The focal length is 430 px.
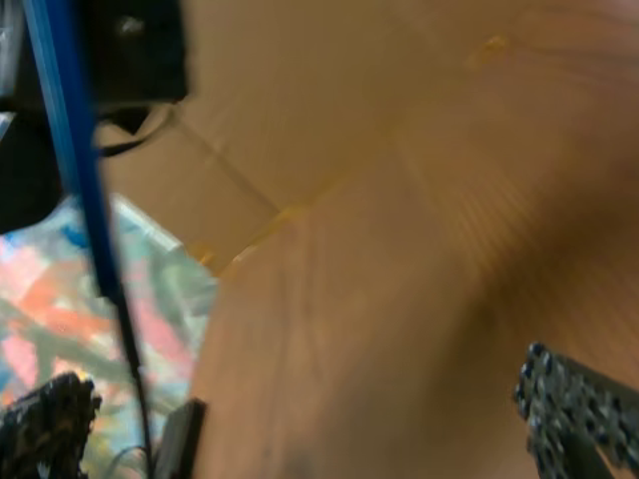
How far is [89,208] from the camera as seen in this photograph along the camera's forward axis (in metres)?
0.097

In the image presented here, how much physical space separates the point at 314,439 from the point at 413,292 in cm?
16.8

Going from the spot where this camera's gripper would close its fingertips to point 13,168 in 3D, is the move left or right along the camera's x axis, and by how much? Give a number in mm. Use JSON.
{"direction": "left", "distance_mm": 171}

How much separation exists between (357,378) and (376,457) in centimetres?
8.1

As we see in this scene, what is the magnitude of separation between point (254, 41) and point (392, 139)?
0.882ft

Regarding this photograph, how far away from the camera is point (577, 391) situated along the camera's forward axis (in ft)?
0.256

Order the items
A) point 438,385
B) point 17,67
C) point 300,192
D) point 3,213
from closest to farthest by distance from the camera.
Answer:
point 17,67, point 3,213, point 438,385, point 300,192

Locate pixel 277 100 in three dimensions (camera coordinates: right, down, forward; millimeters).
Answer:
(-72, -234, 722)

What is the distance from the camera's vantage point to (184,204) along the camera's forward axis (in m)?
0.821

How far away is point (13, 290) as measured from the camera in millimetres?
951

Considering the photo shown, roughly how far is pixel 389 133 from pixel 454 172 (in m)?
0.244

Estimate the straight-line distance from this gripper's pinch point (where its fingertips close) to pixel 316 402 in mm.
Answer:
358

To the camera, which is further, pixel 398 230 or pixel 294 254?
pixel 294 254

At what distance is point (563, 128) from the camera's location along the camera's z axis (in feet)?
1.447

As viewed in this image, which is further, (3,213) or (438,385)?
(438,385)

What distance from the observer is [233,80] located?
704mm

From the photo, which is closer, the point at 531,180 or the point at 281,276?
the point at 531,180

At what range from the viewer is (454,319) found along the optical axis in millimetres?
376

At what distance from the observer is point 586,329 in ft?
0.967

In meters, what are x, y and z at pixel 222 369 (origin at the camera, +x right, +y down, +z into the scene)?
(-0.139, 0.185, 0.608)

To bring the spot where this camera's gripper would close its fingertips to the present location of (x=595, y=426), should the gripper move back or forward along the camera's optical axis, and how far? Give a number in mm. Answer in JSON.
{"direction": "back", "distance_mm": 21}

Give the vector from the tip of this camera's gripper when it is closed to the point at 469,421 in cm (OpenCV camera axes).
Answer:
(11.1, 9.2, 21.3)

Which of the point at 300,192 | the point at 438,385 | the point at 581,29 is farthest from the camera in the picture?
the point at 300,192

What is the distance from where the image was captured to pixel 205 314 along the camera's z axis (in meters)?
0.983

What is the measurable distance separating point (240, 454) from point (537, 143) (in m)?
0.448

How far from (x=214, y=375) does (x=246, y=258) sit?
0.902ft

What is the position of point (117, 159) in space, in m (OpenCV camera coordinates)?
(-0.374, -0.149, 0.770)
